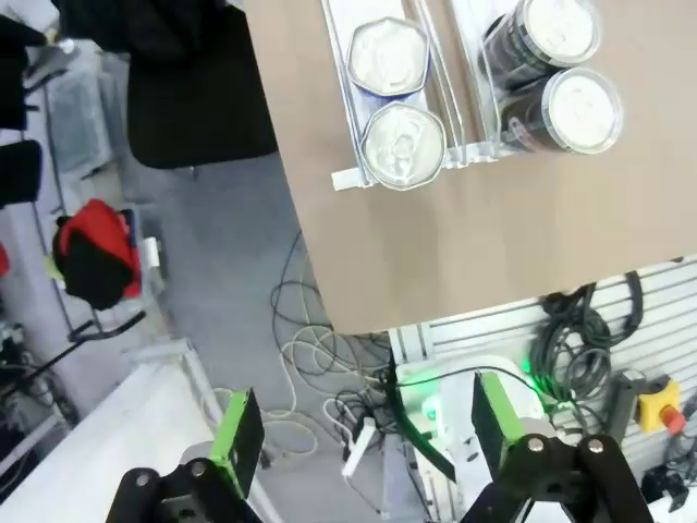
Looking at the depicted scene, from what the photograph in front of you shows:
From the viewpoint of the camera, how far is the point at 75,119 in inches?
42.87

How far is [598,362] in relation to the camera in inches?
20.70

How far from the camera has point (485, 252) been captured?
380 millimetres

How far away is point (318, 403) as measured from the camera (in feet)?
5.000

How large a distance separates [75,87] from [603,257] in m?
1.611

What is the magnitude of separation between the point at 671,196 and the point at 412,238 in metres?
0.309

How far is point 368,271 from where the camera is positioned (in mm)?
397

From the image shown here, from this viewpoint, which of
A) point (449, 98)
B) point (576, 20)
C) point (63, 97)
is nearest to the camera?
point (576, 20)

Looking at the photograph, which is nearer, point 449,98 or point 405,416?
point 449,98

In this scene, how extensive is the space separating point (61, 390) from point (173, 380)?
3.278 feet

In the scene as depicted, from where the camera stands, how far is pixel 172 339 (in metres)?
1.511

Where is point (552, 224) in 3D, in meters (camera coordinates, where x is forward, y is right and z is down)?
(0.364, 0.199, -0.058)

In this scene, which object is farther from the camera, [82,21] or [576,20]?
[82,21]

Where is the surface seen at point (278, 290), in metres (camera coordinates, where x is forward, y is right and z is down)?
(1.396, -0.282, 0.029)

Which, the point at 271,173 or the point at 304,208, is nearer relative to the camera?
the point at 304,208

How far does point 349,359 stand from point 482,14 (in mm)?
1271

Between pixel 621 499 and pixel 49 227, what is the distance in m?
1.845

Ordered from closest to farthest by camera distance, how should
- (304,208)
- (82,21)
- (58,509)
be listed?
(304,208), (82,21), (58,509)

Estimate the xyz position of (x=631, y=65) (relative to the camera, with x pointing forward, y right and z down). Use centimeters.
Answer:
(29.8, 29.0, -22.9)

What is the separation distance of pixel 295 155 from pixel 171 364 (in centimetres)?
141.6

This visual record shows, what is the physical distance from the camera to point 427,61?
8.07 inches

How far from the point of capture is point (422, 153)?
8.66 inches

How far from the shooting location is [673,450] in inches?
23.86
